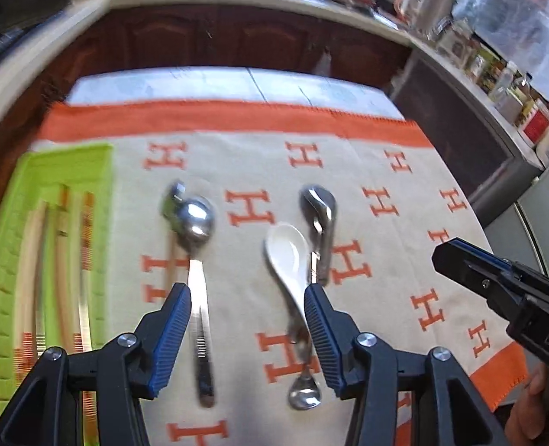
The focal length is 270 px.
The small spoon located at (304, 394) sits 18.3 centimetres from the camera.
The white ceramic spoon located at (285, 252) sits 25.7 centimetres from the camera.
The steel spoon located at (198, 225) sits 24.3 centimetres from the camera.
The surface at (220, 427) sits 16.1 centimetres from the camera.
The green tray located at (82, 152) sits 21.8 centimetres from the camera.
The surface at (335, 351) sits 7.4 centimetres from the camera.
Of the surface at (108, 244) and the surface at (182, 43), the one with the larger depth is the surface at (182, 43).
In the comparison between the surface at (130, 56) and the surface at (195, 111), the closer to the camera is the surface at (195, 111).
